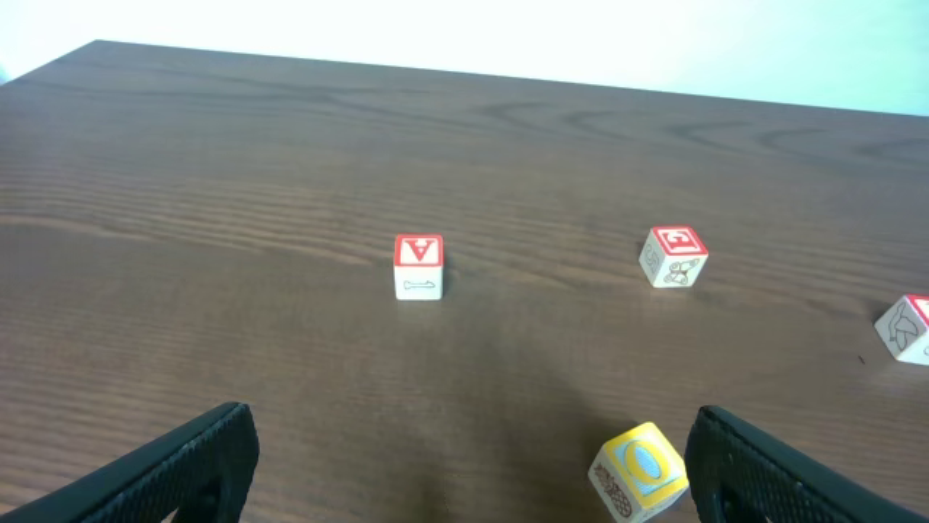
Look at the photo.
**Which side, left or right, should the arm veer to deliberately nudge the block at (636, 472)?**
Right.

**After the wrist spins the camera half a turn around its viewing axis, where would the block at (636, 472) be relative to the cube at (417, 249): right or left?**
Left.

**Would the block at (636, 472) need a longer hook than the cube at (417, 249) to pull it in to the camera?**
No.

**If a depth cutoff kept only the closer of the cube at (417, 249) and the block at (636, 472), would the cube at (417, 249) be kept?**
No.

